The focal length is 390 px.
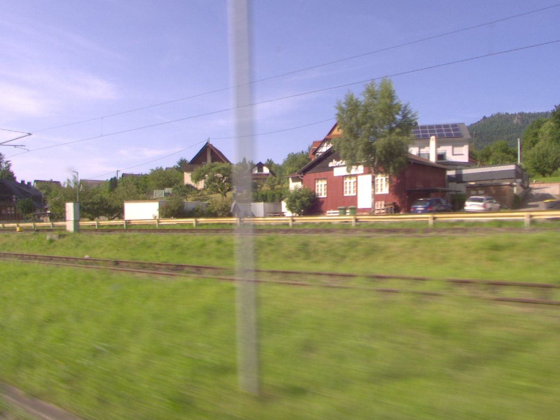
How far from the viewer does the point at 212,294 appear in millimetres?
6364

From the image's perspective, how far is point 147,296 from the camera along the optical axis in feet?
22.3

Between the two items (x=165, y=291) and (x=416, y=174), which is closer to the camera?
(x=165, y=291)

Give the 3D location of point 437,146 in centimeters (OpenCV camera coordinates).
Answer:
(1656, -641, 4031)

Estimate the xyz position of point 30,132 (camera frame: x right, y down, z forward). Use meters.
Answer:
(-19.33, -5.72, 32.64)

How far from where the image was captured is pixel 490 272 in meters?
7.95

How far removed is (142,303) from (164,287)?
0.70m

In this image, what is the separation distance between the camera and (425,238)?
11.3 metres

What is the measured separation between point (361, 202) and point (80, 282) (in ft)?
104

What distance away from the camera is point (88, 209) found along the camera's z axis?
52447 mm

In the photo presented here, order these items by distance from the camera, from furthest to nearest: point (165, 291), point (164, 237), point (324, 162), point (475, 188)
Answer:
point (324, 162) > point (475, 188) > point (164, 237) > point (165, 291)

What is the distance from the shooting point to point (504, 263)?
28.7 feet

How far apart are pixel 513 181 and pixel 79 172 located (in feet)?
161

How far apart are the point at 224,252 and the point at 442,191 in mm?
28359

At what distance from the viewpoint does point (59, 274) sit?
31.0 feet

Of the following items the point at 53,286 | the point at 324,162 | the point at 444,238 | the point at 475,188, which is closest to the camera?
the point at 53,286

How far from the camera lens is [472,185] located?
39983 millimetres

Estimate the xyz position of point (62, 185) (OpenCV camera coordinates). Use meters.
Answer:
(-29.83, -3.24, 57.13)

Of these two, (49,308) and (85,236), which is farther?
(85,236)

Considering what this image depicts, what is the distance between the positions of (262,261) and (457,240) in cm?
594

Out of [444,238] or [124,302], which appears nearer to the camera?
[124,302]

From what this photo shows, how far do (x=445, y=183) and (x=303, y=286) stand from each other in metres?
37.2

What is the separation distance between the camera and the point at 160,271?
32.3 ft
